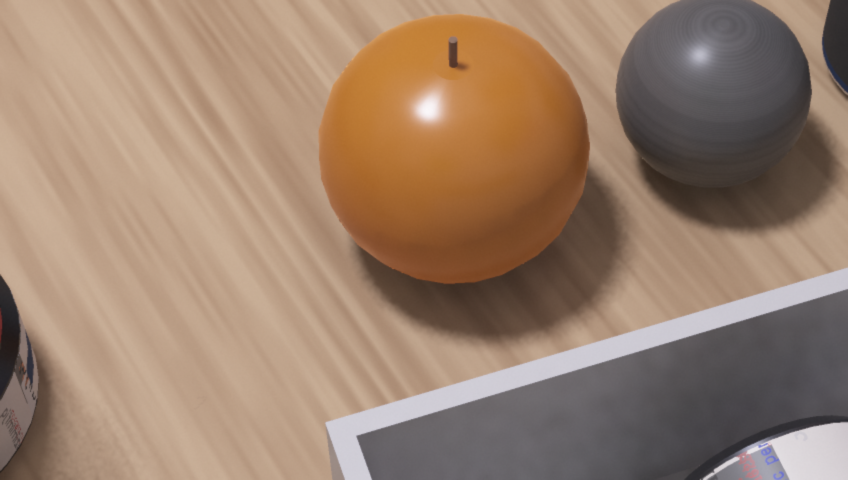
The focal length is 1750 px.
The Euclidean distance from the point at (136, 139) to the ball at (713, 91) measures 19 cm.
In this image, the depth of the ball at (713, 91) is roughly 51 cm.
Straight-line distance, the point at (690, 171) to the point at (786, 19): 10 cm.
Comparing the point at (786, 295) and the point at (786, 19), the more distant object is the point at (786, 19).
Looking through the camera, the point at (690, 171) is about 53 cm away.
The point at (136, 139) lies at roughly 57 cm from the camera.
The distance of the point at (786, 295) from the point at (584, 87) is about 16 cm.
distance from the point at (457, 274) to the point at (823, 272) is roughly 12 cm
